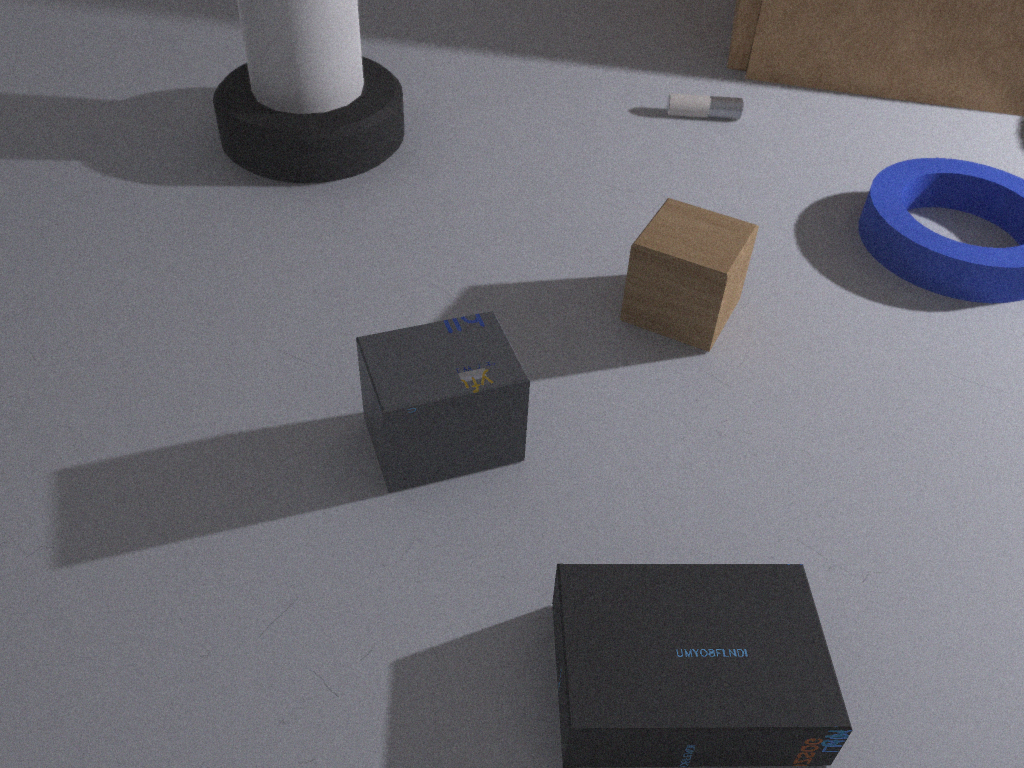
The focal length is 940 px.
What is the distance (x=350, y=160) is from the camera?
1.841ft

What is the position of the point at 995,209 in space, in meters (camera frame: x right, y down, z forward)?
(0.288, -0.104, 0.559)

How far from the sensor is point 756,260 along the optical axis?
0.527 meters

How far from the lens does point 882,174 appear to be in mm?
553

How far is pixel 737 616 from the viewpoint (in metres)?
0.327

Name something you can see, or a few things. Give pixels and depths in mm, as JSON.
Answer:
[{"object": "battery", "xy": [704, 106], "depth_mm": 635}, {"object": "block", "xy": [687, 273], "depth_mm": 445}]

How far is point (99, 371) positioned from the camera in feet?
1.452

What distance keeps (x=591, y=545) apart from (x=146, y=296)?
0.268 meters

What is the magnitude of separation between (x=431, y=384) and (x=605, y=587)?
0.345ft

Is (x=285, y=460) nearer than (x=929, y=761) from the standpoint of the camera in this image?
No

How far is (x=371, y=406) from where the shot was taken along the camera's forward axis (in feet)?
1.280

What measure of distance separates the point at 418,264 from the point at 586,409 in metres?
0.138

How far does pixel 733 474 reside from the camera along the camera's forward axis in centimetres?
41.1

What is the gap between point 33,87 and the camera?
64.1 centimetres

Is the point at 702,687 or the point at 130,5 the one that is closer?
the point at 702,687

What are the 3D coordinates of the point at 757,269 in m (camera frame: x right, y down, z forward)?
(0.137, -0.064, 0.521)

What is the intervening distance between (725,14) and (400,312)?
461 millimetres

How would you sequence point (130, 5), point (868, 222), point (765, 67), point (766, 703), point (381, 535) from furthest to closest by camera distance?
point (130, 5)
point (765, 67)
point (868, 222)
point (381, 535)
point (766, 703)
